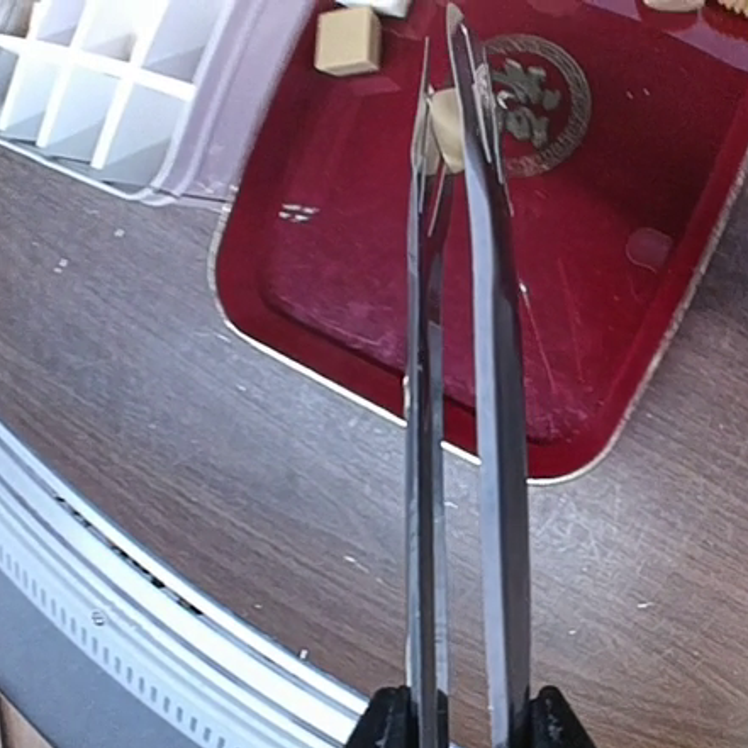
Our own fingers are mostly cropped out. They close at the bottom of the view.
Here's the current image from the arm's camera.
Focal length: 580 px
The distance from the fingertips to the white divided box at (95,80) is 26.8cm.
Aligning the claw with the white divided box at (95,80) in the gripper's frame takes 15.9cm to the left and 13.9cm up.
